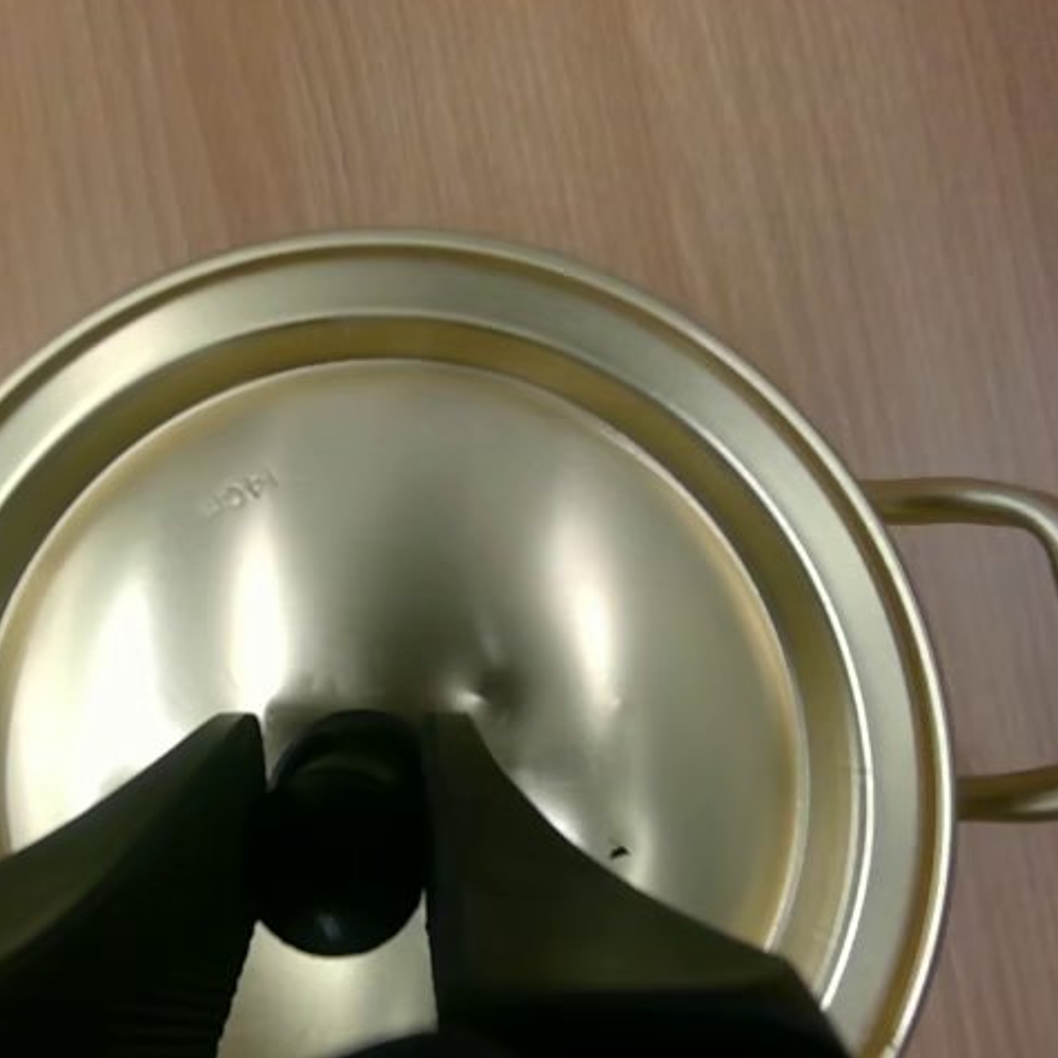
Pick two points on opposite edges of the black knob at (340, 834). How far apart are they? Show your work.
Actual size ≈ 3.4 cm
Opposite edges: (340, 713), (340, 956)
Apparent size = 956 - 713 = 243 px
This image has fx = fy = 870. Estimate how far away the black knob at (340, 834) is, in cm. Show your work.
Depth = focal length · actual size / apparent size = 870 · 3.4 / 243 = 12.2 cm
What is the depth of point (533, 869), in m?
0.074
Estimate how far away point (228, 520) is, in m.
0.146
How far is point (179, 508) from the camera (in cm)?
14.6
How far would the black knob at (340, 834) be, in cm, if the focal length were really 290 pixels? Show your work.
Depth = focal length · actual size / apparent size = 290 · 3.4 / 243 = 4.1 cm
